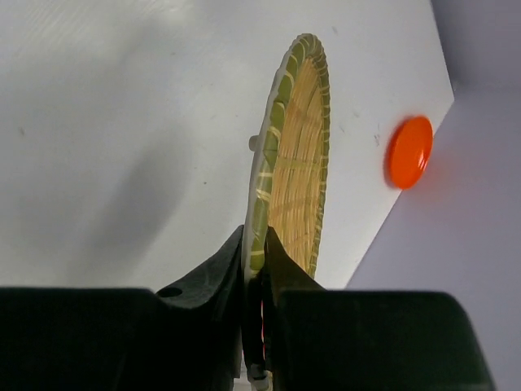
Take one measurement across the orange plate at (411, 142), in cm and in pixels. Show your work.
Real size: about 14.4 cm
Edge pixels: (397, 186), (420, 117)
Size in pixels = sqrt((420 - 397)^2 + (186 - 117)^2) = 73 px
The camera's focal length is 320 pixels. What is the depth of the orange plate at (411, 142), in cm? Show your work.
Depth = focal length * real size / size in pixels = 320 * 14.4 / 73 = 63.1 cm
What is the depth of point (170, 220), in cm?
36.4
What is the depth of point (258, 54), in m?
0.379
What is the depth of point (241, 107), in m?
0.384
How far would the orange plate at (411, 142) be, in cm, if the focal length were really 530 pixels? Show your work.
Depth = focal length * real size / size in pixels = 530 * 14.4 / 73 = 104.5 cm
